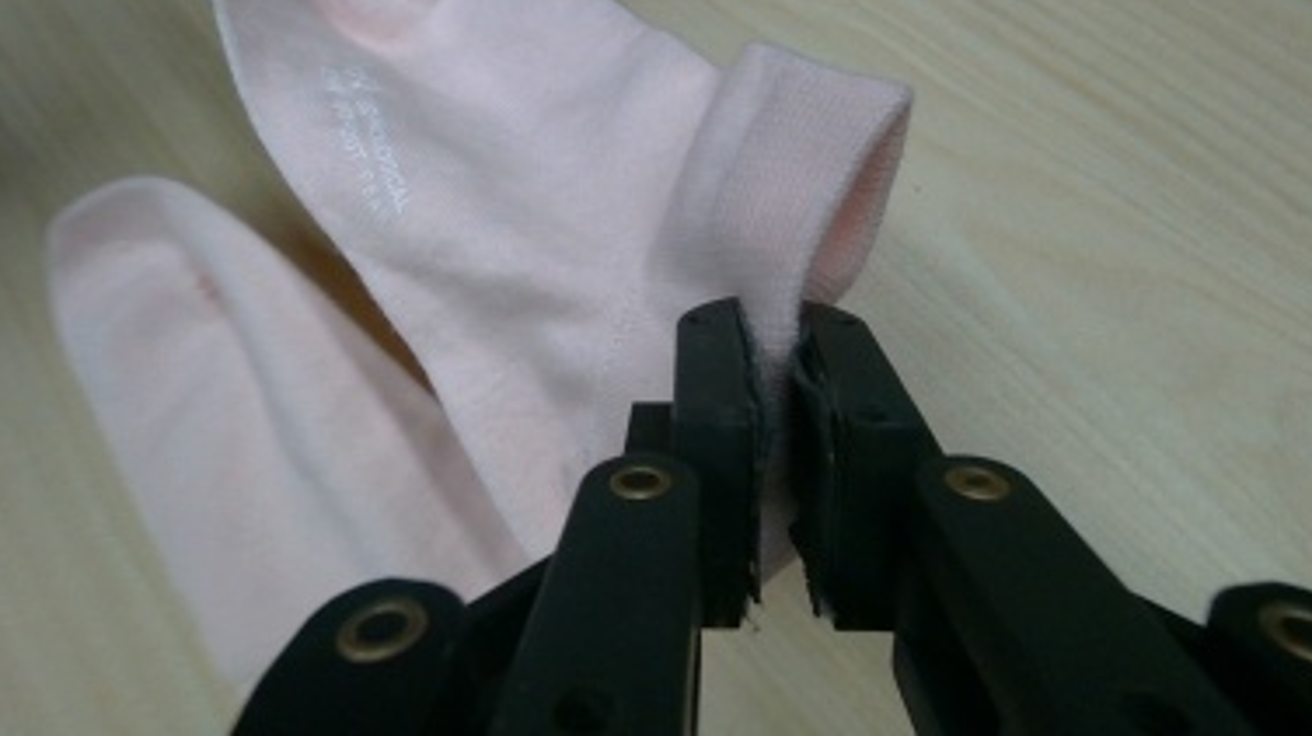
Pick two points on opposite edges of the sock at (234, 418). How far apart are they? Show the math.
True size ≈ 7.4 cm
Edge pixels: (123, 475), (376, 348)
Size in pixels = √((376 - 123)² + (475 - 348)²) = 283 px
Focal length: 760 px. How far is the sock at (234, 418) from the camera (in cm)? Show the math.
Depth = focal length × true size / size in pixels = 760 × 7.4 / 283 = 19.9 cm
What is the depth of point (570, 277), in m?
0.107
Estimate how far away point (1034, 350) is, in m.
0.180
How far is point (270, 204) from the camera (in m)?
0.219
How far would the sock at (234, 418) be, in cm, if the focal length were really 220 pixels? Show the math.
Depth = focal length × true size / size in pixels = 220 × 7.4 / 283 = 5.8 cm
